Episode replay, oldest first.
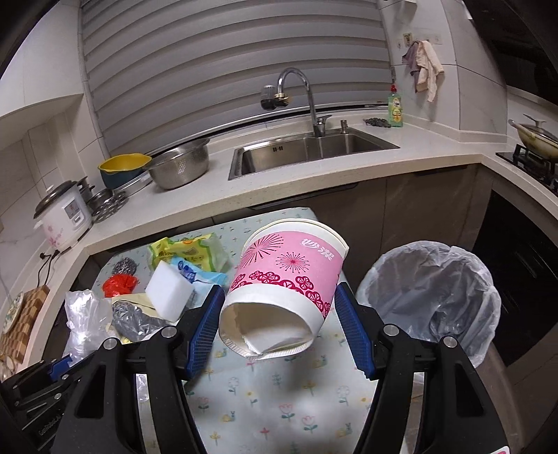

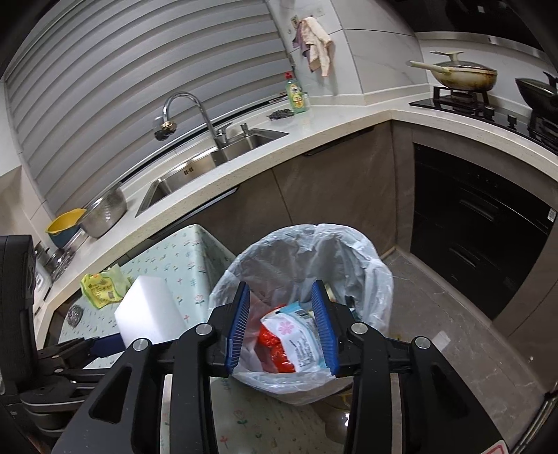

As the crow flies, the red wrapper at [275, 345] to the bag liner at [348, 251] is 18 cm.
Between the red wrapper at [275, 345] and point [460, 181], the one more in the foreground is the red wrapper at [275, 345].
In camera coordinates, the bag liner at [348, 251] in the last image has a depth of 31 cm.
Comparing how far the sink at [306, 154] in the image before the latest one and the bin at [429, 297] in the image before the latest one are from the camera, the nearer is the bin.
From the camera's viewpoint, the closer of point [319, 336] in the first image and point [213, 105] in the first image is point [319, 336] in the first image.
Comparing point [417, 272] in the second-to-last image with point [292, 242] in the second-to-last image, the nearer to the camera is point [292, 242] in the second-to-last image.
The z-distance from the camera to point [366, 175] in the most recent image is 75 cm.
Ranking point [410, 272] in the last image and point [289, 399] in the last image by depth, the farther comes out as point [410, 272] in the last image.
